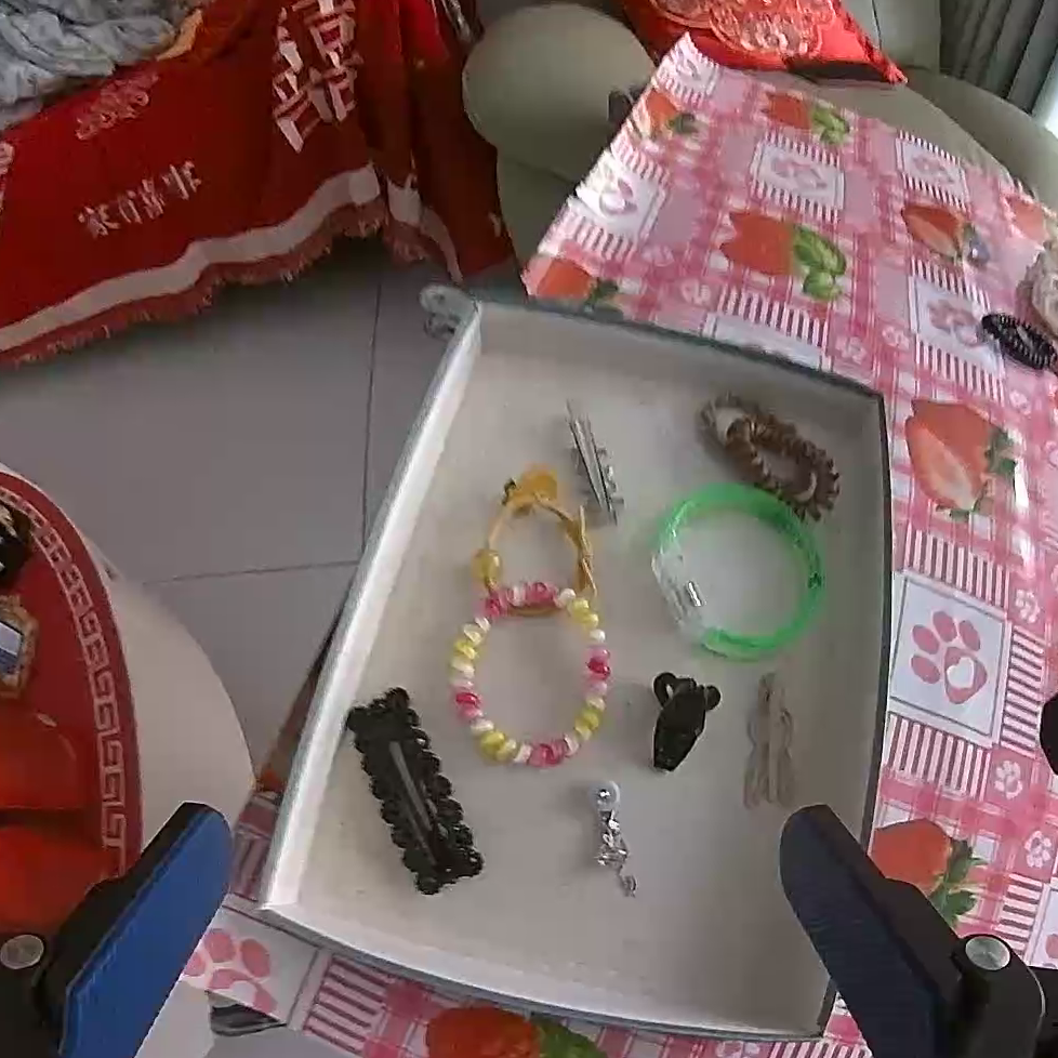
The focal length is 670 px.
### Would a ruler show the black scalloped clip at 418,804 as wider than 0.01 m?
Yes

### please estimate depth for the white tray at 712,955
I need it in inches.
The camera is 8.9 in from the white tray at 712,955.

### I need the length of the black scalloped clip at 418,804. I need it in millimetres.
Somewhere around 77 mm.

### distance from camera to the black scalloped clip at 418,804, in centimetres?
Roughly 24.5 cm from the viewpoint.

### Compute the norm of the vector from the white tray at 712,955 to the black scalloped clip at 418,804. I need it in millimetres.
approx 130 mm

